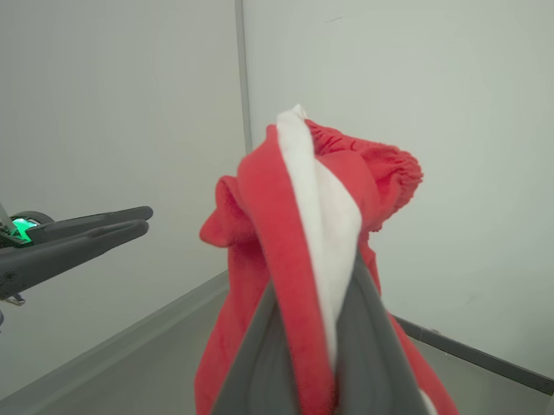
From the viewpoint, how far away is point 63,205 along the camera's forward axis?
63.4 cm

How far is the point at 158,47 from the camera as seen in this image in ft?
2.461

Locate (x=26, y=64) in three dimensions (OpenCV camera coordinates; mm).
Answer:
(-459, -262, 567)

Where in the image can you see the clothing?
[283,231]

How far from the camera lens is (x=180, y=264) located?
0.850 m

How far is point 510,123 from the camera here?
1.692 feet

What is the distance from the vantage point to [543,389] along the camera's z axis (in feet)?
1.777

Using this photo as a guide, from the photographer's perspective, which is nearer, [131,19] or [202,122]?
[131,19]

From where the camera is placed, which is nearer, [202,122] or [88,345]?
[88,345]

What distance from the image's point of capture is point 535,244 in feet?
1.691

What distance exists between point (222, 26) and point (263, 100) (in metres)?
0.228

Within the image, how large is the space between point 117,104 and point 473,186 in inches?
32.04

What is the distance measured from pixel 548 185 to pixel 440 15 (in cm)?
40.7

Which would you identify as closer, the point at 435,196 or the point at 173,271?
the point at 435,196

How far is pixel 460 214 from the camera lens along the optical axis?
610 mm

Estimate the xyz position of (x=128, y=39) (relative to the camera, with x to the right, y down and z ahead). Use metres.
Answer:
(-0.335, -0.381, 0.700)

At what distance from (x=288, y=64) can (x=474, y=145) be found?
1.846ft

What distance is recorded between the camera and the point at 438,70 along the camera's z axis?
59.3cm
